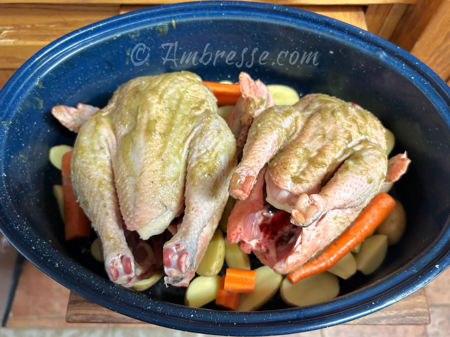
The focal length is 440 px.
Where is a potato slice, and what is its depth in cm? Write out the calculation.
Location: (310, 290)
Opposite edges: (281, 295), (338, 284)
Apparent size = √((338 − 281)² + (295 − 284)²) = 58 px
Real size ≈ 6.2 cm
Distance = focal length × real size ÷ apparent size = 440 × 6.2 ÷ 58 = 47.0 cm
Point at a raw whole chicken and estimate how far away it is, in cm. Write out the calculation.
Location: (153, 173)
Opposite edges: (147, 276), (153, 76)
Apparent size = √((153 − 147)² + (276 − 76)²) = 200 px
Real size ≈ 18.8 cm
Distance = focal length × real size ÷ apparent size = 440 × 18.8 ÷ 200 = 41.4 cm
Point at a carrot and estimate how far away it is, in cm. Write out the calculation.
Location: (347, 237)
Opposite edges: (291, 282), (392, 198)
Apparent size = √((392 − 291)² + (282 − 198)²) = 131 px
Real size ≈ 14.1 cm
Distance = focal length × real size ÷ apparent size = 440 × 14.1 ÷ 131 = 47.4 cm
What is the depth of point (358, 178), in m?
0.39
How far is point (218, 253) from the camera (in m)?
0.47
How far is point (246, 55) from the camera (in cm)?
54.9
